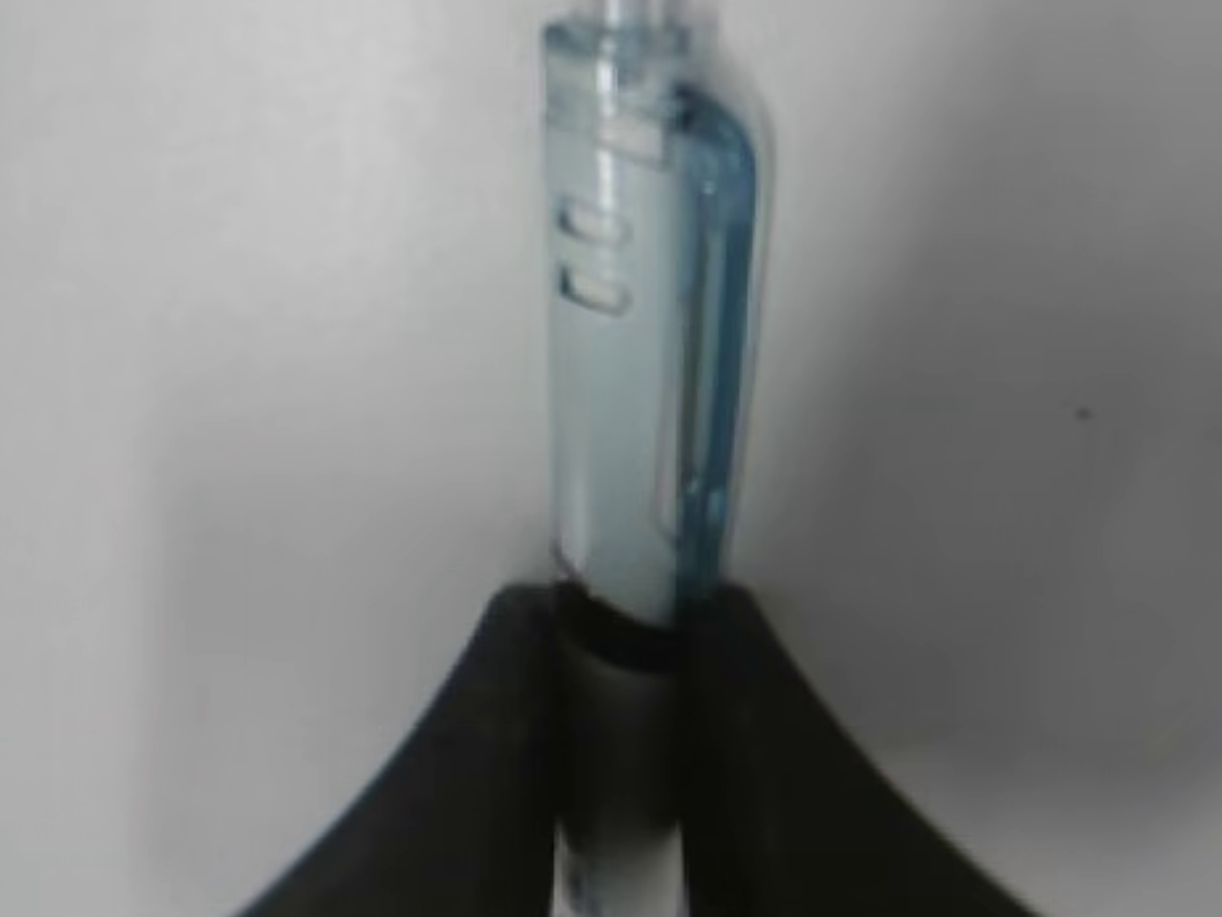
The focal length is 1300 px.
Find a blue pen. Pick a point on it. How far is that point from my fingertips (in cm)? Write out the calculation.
Where the fingertips would meet: pixel (626, 695), depth ~ 12.1 cm
Blue pen: pixel (648, 155), depth ~ 9.2 cm
Ahead = object depth - fingertip depth = 9.2 - 12.1 = -2.9 cm
Right of the fingertips ~ 0.2 cm
Down from the fingertips ~ -4.4 cm
Straight-line distance = sqrt(ahead**2 + right**2 + down**2) = sqrt((-2.9)**2 + 0.2**2 + (-4.4)**2) = 5.3 cm
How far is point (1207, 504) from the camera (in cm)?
10.4
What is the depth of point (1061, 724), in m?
0.116
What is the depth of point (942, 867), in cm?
7.6
